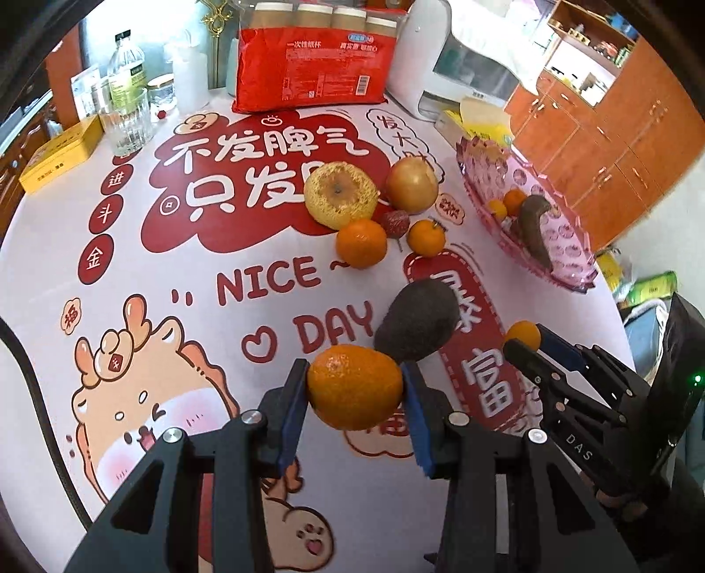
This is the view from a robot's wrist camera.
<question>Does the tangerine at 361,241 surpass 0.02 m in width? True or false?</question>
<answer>True.</answer>
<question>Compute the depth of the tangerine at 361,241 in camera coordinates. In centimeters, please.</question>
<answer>23</answer>
